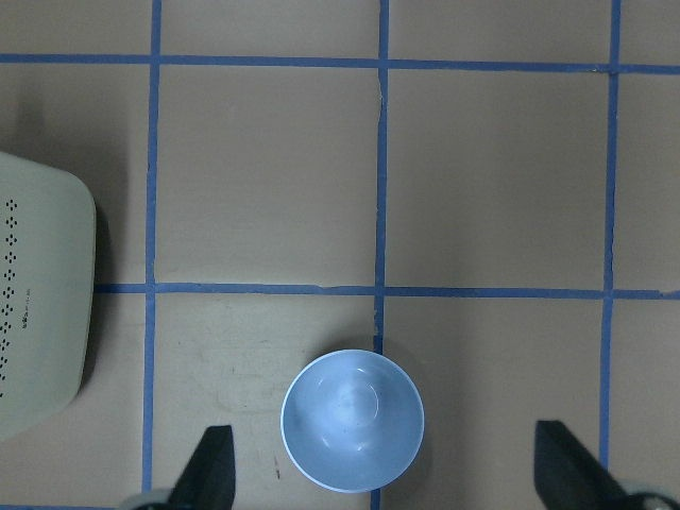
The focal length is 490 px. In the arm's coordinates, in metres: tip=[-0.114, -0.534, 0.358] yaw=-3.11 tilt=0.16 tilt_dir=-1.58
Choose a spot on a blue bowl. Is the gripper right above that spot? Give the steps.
Blue bowl: pixel (353, 417)
Going straight down, the gripper lands at: (356, 328)
Offset right in the picture ≈ -0.005 m
Offset up in the picture ≈ -0.093 m
Picture right, in the arm's axes = (cos(yaw), sin(yaw)) = (cos(-3.11), sin(-3.11)) = (-1.000, -0.032)
Picture up, in the arm's axes = (-sin(yaw), cos(yaw)) = (0.032, -1.000)
Move = offset right × picture right + offset up × picture up = -0.005 × (-1.000, -0.032) + (-0.093) × (0.032, -1.000) = (0.002, 0.093) m
Goal = tip + move = (-0.114, -0.534) + (0.002, 0.093) = (-0.112, -0.441) m
Length of the move = √(0.002² + 0.093²) = 0.093 m
Lined up (within 0.02 m)? 0.093 ≥ 0.02, so no
